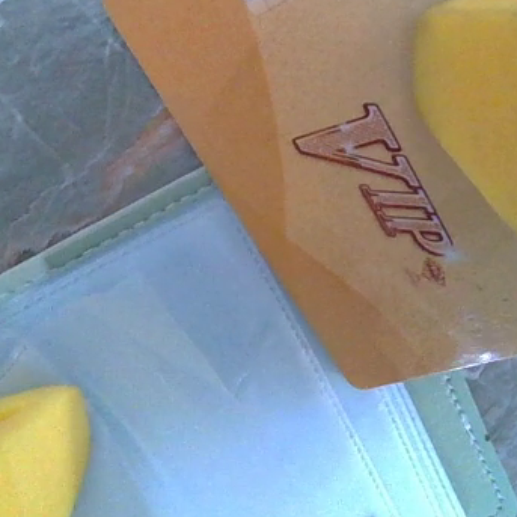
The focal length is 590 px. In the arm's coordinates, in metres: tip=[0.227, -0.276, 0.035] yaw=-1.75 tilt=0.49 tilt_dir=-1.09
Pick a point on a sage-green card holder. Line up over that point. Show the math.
Sage-green card holder: pixel (139, 376)
Where the gripper would land: (276, 345)
Gap right in the picture ≈ -0.025 m
Gap up in the picture ≈ -0.002 m
Picture right, in the arm's axes = (cos(yaw), sin(yaw)) = (cos(-1.75), sin(-1.75)) = (-0.178, -0.984)
Picture up, in the arm's axes = (-sin(yaw), cos(yaw)) = (0.984, -0.178)
Move = gap right × picture right + gap up × picture up = -0.025 × (-0.178, -0.984) + (-0.002) × (0.984, -0.178) = (0.002, 0.025) m
Target = tip + move = (0.227, -0.276) + (0.002, 0.025) = (0.229, -0.251) m
Distance to move = √(0.002² + 0.025²) = 0.025 m
Lined up before the move (within 0.02 m)? 0.025 ≥ 0.02, so no
